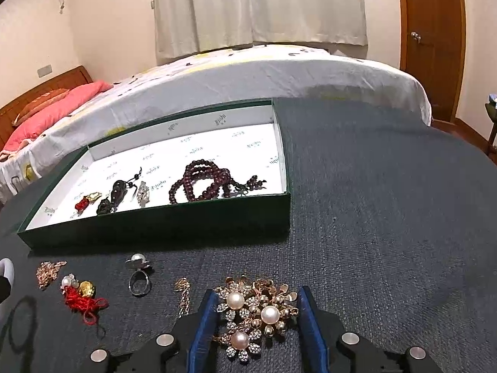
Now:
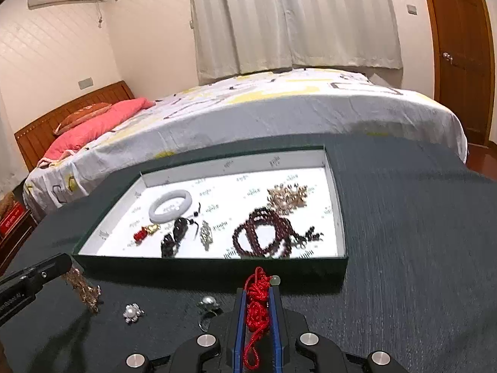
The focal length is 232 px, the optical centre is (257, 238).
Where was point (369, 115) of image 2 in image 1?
[325, 79]
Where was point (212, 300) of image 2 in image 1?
[141, 257]
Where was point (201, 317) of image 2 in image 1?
[131, 279]
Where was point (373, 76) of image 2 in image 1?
[335, 52]
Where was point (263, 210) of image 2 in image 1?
[202, 162]
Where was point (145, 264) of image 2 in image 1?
[78, 226]
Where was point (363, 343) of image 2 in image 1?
[318, 298]
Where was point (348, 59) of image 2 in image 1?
[311, 35]
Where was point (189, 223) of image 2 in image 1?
[129, 186]
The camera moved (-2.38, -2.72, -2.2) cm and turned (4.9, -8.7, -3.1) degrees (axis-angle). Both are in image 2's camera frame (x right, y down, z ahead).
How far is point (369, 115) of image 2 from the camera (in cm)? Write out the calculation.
In image 1: (325, 79)
Lens distortion: too large to triangulate
Depth ≈ 44.0 cm
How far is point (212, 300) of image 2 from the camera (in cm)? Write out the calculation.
In image 1: (141, 257)
Lens distortion: too large to triangulate
Depth ≈ 18.2 cm
